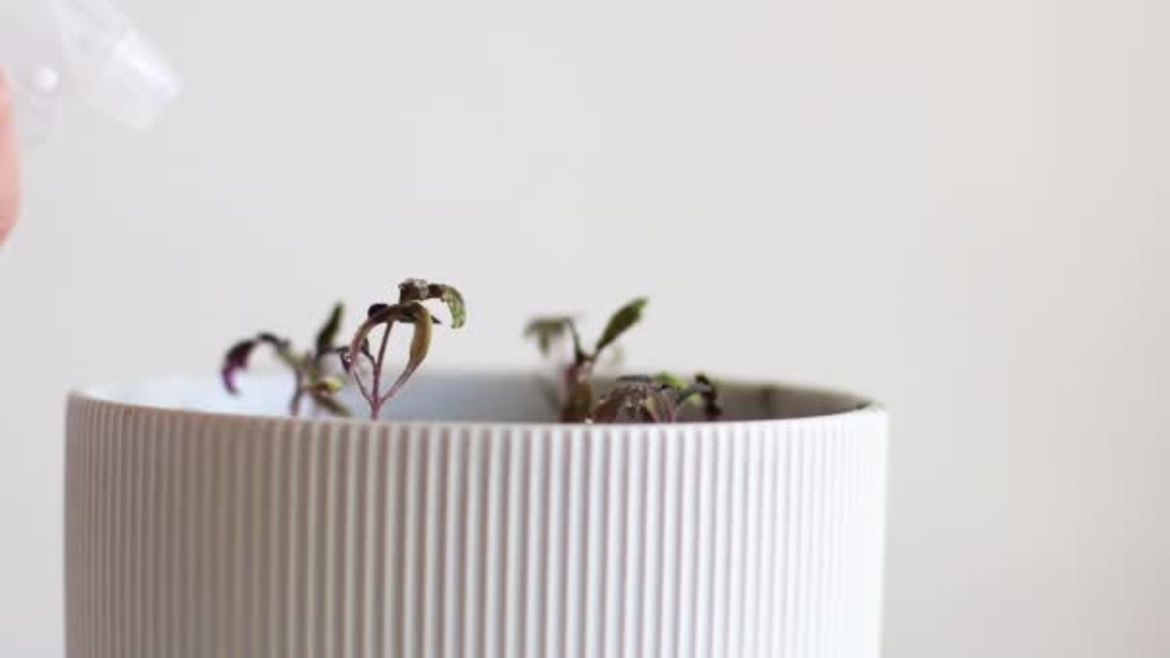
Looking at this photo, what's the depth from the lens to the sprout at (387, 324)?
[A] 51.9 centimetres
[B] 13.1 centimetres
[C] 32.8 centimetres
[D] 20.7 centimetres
[C] 32.8 centimetres
